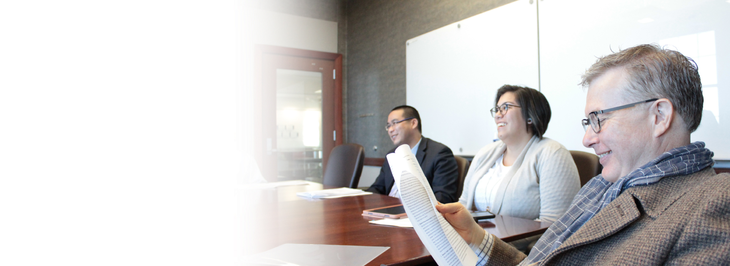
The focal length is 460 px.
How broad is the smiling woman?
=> 0.41 m.
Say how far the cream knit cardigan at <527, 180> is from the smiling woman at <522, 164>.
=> 0.09 m.
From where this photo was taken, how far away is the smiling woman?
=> 1.83 m.
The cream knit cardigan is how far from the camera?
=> 1.76 m.
